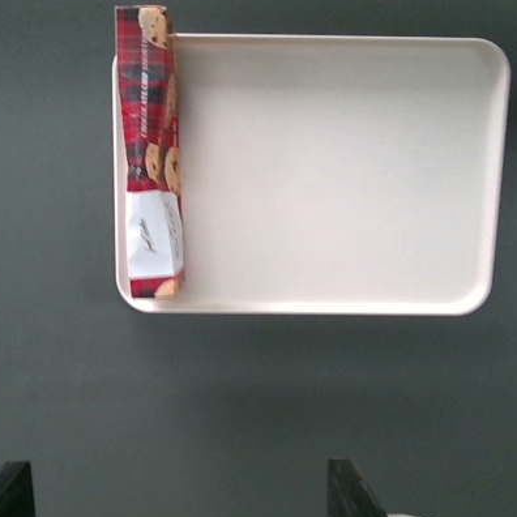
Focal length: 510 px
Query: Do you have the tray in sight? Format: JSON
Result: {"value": true}
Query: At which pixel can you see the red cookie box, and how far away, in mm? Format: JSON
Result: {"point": [152, 152], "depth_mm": 404}
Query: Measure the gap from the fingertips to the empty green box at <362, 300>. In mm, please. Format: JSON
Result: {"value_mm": null}
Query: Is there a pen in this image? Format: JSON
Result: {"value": false}
